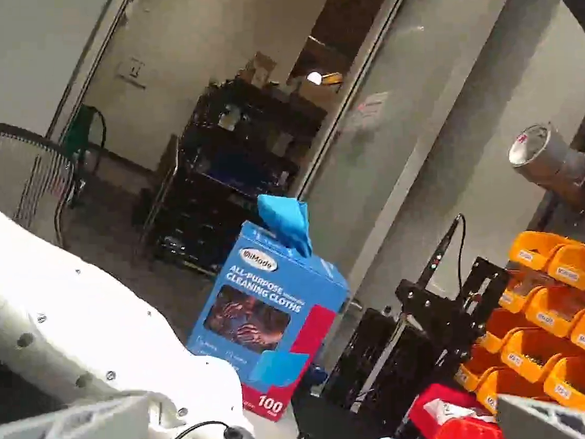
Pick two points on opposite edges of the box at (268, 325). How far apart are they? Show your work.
Real span ~ 17.7 cm
Edge pixels: (210, 294), (317, 351)
Span in pixels = sqrt((317 - 210)**2 + (351 - 294)**2) = 121 px
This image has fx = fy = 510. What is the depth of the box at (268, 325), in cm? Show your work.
Distance from the camera = focal length * real span / span in pixels = 510 * 17.7 / 121 = 74.6 cm
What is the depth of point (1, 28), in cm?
198.5
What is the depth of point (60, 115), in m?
2.109
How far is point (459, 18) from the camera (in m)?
1.551
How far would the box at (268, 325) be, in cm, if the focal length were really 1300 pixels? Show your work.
Distance from the camera = focal length * real span / span in pixels = 1300 * 17.7 / 121 = 190.2 cm
